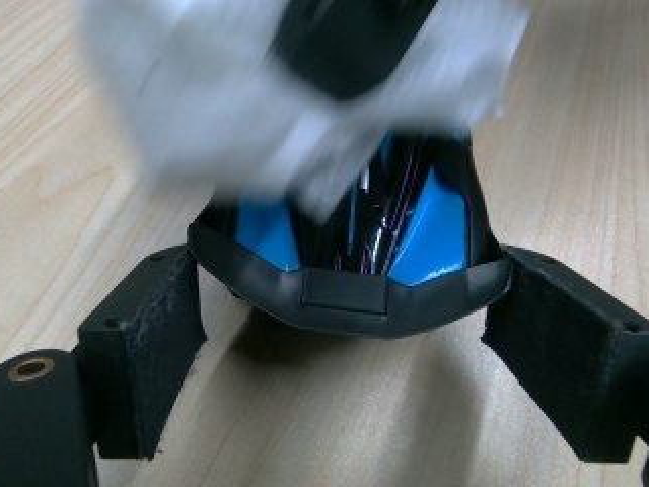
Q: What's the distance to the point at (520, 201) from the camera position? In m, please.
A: 0.140 m
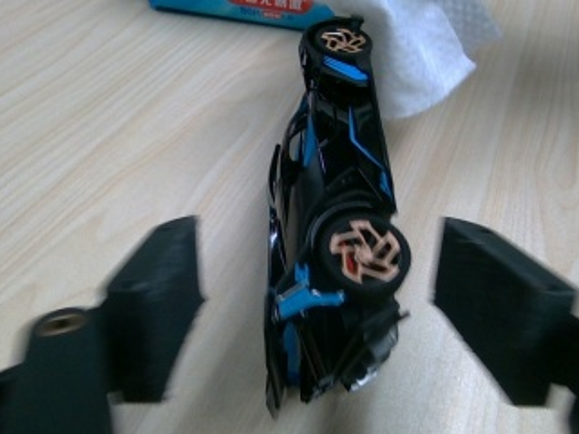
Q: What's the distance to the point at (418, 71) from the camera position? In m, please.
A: 0.180 m
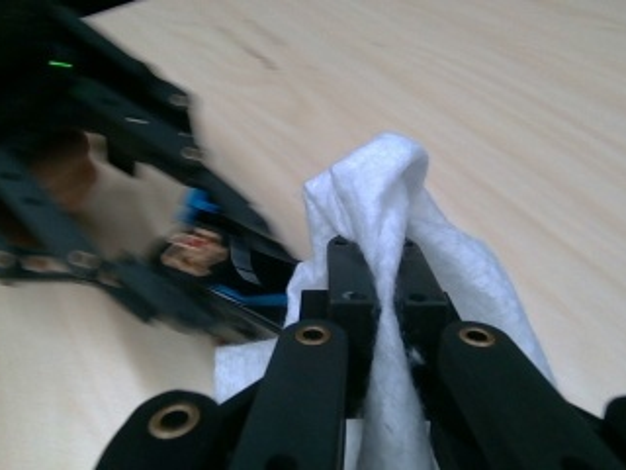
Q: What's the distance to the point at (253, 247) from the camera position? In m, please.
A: 0.154 m
